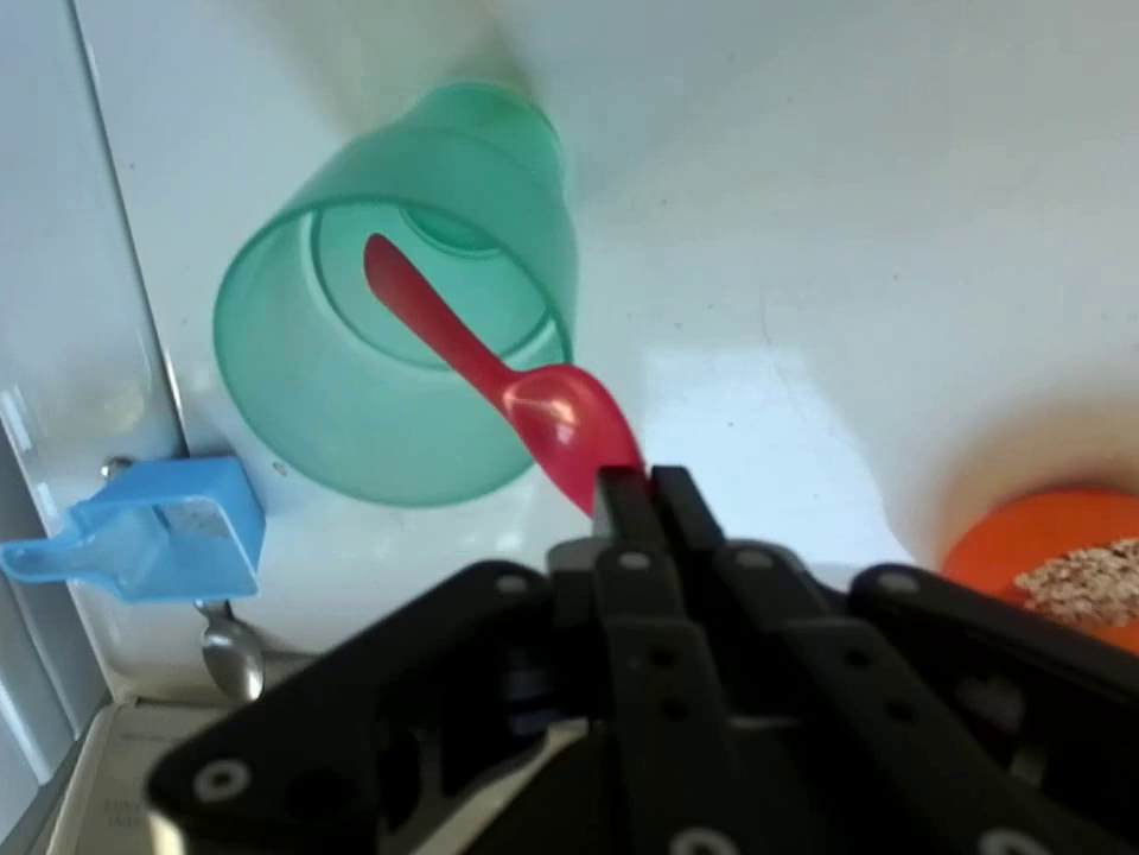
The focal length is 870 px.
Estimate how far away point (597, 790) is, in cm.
8.6
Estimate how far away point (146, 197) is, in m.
0.346
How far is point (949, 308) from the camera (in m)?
0.337
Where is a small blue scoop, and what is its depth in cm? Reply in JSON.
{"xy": [191, 536], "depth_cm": 45.1}
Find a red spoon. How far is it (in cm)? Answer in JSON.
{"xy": [564, 424], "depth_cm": 18.6}
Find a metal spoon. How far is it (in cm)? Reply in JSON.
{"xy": [234, 653], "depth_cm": 49.5}
